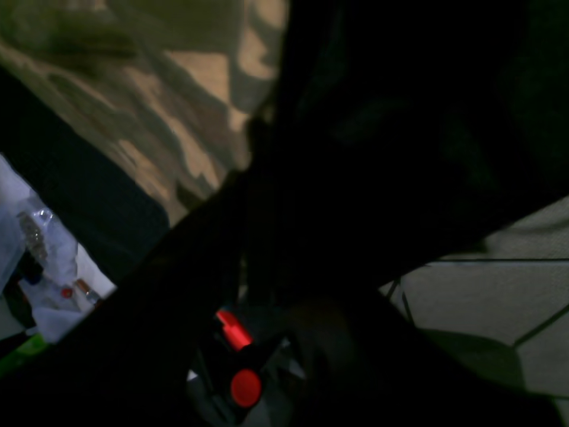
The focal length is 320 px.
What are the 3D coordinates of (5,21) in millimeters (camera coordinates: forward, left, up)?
(188, 178, 123)

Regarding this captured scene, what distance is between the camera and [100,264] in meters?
0.33

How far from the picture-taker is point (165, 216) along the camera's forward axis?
208 mm

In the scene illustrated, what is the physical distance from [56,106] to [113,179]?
0.213 feet

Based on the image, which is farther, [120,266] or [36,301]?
[36,301]

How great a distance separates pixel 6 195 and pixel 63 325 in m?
0.21

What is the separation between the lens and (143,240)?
24.6 cm

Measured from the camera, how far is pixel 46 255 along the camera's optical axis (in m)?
0.39

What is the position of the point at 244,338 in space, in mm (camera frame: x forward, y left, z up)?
(229, 30, -90)

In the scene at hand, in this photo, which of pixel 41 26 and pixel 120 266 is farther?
pixel 120 266

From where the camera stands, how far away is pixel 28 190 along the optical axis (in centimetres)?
36.5

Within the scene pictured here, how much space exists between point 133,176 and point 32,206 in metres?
0.23

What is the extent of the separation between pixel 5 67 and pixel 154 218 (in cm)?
16.7

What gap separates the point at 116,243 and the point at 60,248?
147 millimetres

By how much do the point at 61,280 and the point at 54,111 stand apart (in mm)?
312

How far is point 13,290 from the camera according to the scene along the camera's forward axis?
613 mm

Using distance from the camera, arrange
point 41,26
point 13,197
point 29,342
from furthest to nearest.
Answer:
1. point 29,342
2. point 13,197
3. point 41,26

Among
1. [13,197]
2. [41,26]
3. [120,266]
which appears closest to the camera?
[41,26]

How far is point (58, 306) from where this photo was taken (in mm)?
491

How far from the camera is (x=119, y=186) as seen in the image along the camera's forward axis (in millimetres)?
222

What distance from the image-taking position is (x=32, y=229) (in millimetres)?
355

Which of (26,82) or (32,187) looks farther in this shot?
(32,187)

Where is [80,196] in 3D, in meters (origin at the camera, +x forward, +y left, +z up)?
(0.271, 0.182, 0.015)
